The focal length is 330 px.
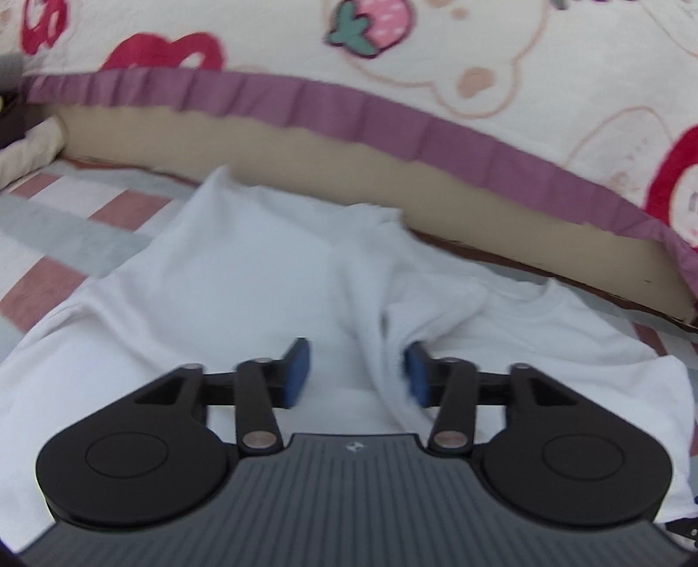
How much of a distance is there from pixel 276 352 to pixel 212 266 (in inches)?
3.14

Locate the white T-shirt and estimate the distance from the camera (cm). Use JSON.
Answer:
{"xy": [244, 271], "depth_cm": 21.0}

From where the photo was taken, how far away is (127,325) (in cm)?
15.2

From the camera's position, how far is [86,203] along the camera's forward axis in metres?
0.26

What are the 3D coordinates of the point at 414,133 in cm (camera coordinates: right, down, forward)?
(5.5, -12.2, 26.7)

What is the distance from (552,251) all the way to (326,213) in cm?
24.8

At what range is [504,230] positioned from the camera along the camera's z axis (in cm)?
31.1

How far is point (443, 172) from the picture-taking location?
28.7cm

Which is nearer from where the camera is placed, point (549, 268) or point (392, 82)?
point (392, 82)

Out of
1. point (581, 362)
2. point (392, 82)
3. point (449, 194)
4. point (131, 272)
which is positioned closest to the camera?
point (131, 272)

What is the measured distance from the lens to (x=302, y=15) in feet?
0.71

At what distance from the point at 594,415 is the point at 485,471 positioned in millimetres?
35

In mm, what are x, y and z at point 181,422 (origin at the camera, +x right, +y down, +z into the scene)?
(-39, 34, 61)

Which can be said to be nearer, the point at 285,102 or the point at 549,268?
the point at 285,102

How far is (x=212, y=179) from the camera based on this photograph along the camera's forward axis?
10.04 inches

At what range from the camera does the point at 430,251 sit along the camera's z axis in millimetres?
301

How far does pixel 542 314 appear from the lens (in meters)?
0.25

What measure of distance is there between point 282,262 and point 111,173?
28.9cm
